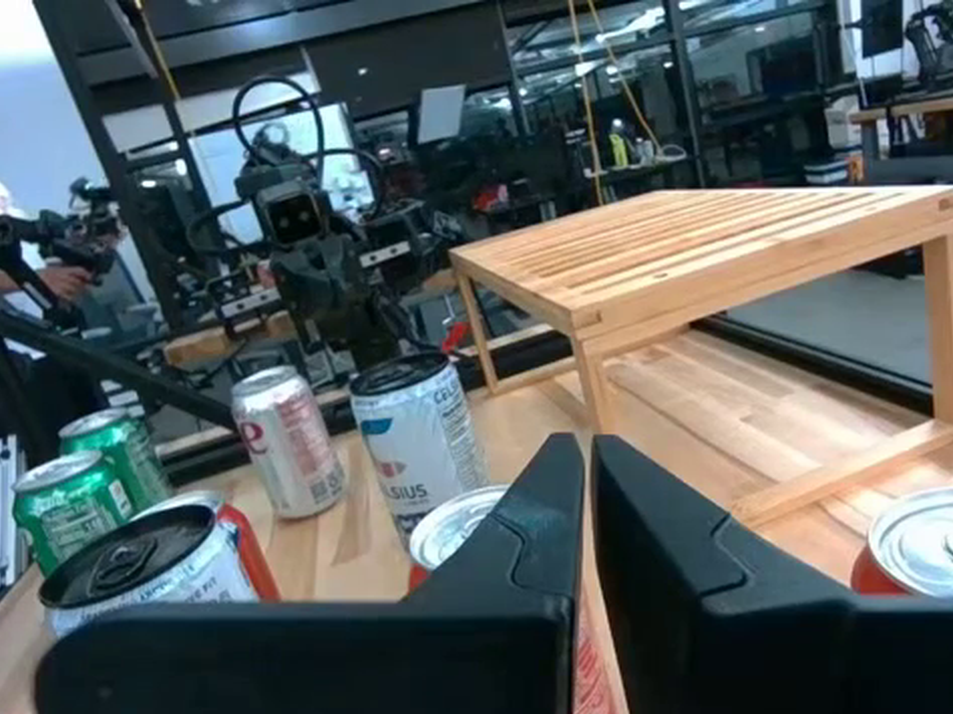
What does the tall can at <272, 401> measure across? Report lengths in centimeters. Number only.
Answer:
5.9
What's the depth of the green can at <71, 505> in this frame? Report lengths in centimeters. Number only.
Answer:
43.4
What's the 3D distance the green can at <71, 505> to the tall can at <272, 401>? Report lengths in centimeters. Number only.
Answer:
14.8
